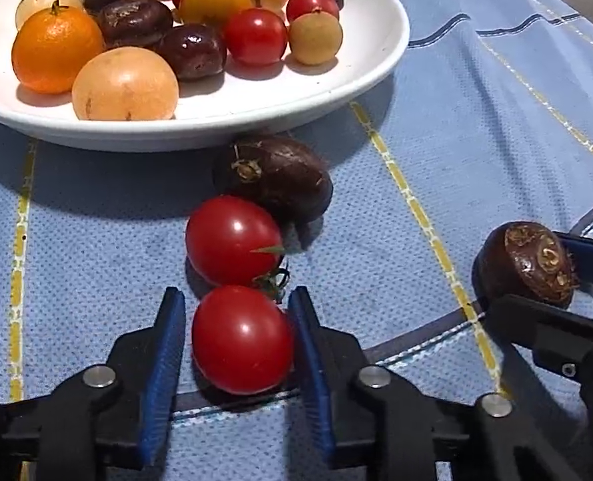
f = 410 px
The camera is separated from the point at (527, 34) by 27.9 centimetres.
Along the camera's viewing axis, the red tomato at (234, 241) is 11.7 centimetres out.
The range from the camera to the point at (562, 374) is 10.5 centimetres.
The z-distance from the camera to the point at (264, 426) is 11.1 centimetres.
